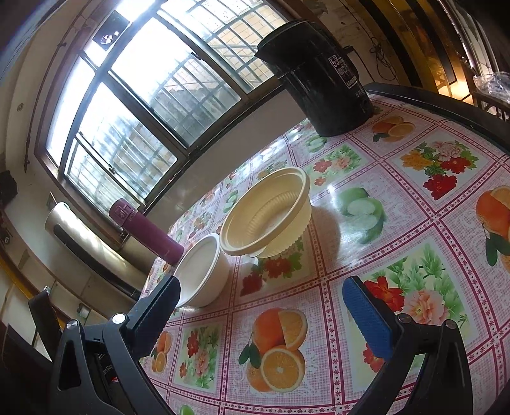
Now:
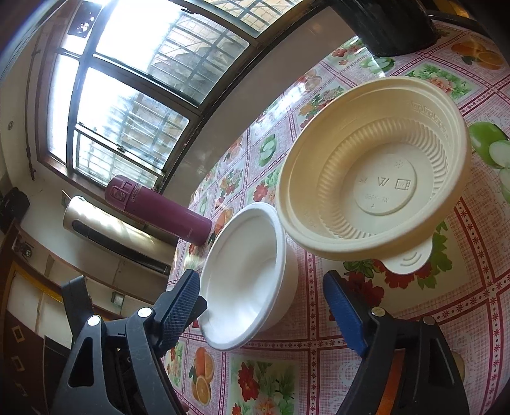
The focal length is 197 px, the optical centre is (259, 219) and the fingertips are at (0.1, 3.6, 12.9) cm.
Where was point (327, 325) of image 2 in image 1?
[238, 298]
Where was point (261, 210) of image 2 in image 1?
[213, 237]
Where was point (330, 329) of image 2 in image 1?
[239, 300]
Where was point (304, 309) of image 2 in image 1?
[229, 292]
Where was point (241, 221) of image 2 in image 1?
[202, 244]
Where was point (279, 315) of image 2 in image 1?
[212, 296]
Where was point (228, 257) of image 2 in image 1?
[192, 265]
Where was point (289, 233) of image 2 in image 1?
[222, 248]
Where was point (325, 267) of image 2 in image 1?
[242, 270]
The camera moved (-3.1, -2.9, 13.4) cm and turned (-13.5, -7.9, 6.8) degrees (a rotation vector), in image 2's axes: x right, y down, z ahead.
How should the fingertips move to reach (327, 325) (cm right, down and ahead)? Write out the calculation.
In image 1: (238, 298)
Lens distortion: too large to triangulate
Depth ≈ 11.6 cm
Right of the camera ≈ 4.7 cm
Down from the camera ≈ 7.3 cm
Offset = (right, down, depth) − fingertips = (4.7, 7.3, 11.6) − (0.1, 3.6, 12.9) = (4.6, 3.7, -1.3) cm
Between the fingers? no
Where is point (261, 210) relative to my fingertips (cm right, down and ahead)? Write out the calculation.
In image 1: (213, 237)
Lens distortion: too large to triangulate
Depth ≈ 15.8 cm
Right of the camera = (x − centre x) × depth ÷ focal length = (261 − 259) × 15.8 ÷ 197 = 0.2 cm
Down from the camera = (y − centre y) × depth ÷ focal length = (210 − 219) × 15.8 ÷ 197 = -0.7 cm
Offset = (right, down, depth) − fingertips = (0.2, -0.7, 15.8) − (0.1, 3.6, 12.9) = (0.1, -4.3, 2.9) cm
Between the fingers? no
